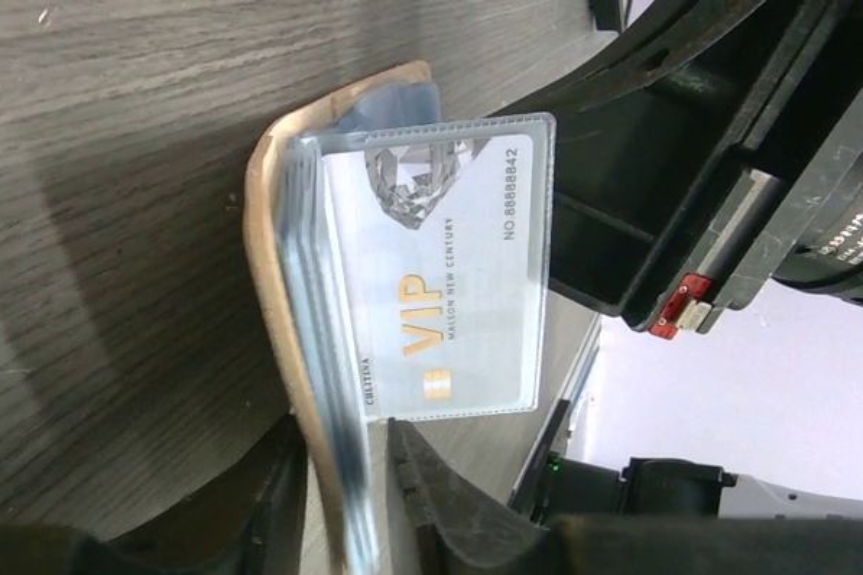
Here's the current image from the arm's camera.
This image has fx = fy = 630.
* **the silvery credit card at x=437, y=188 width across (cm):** 4.6
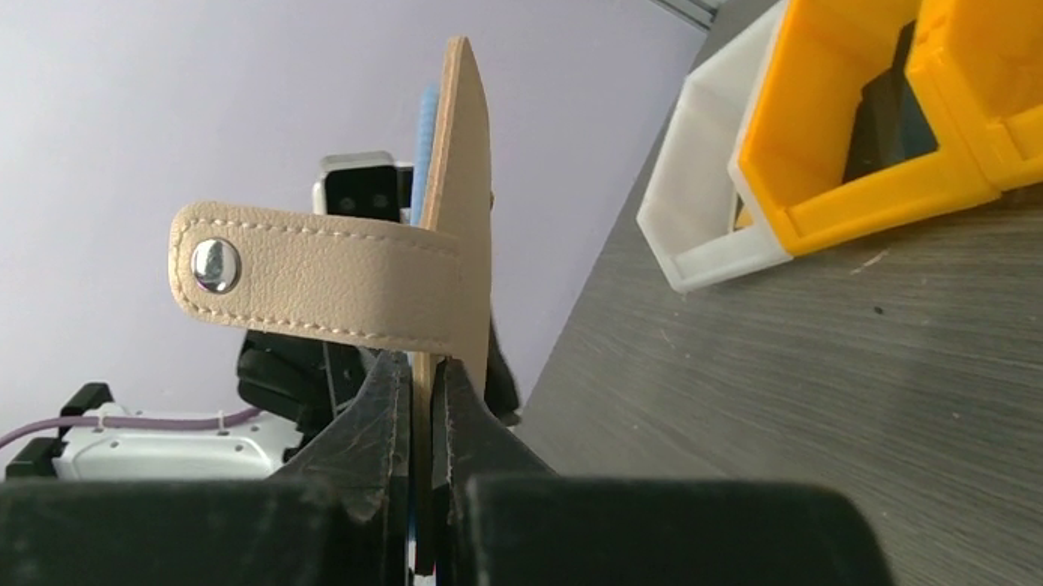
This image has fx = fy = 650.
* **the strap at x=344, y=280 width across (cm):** 2.0
